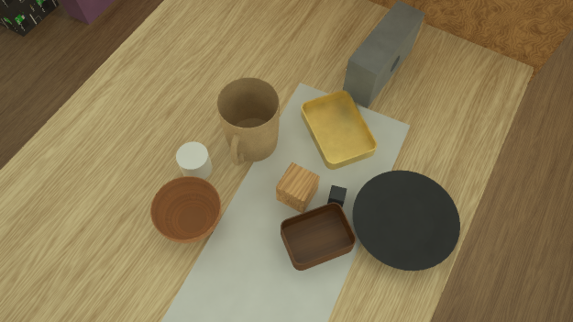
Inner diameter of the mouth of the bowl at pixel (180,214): 4 in
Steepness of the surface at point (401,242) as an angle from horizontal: 0°
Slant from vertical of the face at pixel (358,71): 1°
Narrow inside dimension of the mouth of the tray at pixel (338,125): 3 in
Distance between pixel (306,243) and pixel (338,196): 3 in
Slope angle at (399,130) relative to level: 0°
